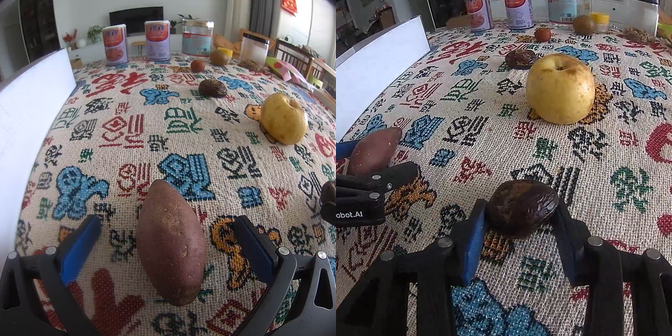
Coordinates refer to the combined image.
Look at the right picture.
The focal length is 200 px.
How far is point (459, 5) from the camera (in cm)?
240.8
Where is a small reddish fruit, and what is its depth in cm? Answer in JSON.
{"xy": [542, 34], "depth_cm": 32.3}
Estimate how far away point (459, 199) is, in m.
0.141
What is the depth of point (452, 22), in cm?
232.5
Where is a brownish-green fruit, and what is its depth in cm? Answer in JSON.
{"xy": [584, 25], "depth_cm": 33.3}
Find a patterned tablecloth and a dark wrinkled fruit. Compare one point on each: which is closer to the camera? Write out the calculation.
Patterned tablecloth: at (629, 157), depth ≈ 14.7 cm
Dark wrinkled fruit: at (522, 206), depth ≈ 10.1 cm
Comparison: 10.1 < 14.7
Answer: dark wrinkled fruit
